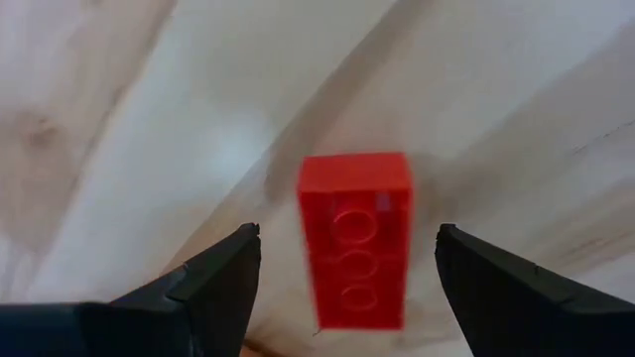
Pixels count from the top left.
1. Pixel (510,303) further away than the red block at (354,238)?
no
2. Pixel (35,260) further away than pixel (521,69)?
yes
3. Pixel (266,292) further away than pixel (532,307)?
yes
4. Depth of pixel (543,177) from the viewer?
10.4 cm
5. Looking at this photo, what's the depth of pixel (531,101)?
9.1 cm
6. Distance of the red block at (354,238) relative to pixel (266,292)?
7.1 cm
